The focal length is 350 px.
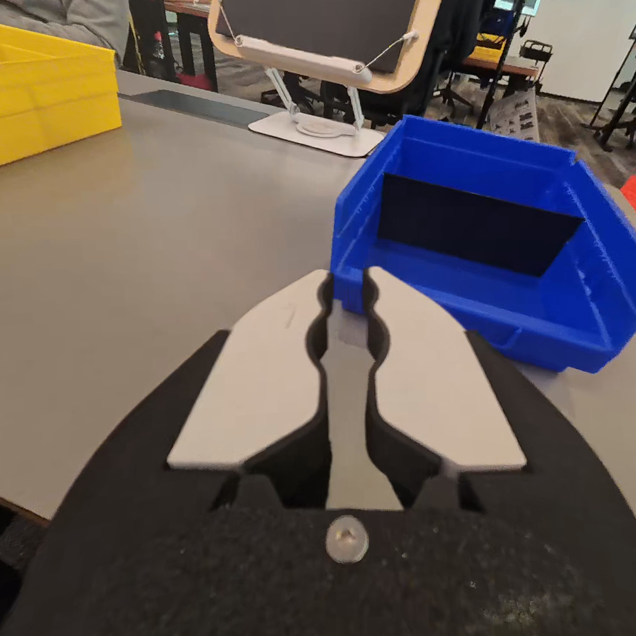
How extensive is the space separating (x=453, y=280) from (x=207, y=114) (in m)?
0.590

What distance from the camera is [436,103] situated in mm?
3749

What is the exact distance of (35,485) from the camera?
19.7 cm

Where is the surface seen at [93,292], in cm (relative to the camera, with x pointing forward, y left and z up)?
(30.0, 17.9, 2.3)

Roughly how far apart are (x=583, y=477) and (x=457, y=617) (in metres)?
0.034

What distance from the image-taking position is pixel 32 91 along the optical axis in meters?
0.433

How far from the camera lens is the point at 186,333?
0.275 metres

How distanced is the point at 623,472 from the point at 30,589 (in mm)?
289

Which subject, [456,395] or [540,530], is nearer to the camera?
[540,530]

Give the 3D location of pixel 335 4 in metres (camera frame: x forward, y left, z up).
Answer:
(0.463, -0.027, 0.443)

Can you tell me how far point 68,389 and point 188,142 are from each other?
45.3 centimetres

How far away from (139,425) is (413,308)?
73mm

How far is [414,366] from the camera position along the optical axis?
0.082 metres

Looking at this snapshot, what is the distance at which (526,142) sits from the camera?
386 millimetres

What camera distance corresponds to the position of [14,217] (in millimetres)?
367

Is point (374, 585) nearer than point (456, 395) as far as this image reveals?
Yes

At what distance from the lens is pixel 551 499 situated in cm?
5.6

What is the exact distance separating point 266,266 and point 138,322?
118 mm

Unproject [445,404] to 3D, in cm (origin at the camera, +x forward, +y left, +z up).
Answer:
(7.3, -2.8, -1.8)

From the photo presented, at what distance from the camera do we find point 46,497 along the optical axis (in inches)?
7.60
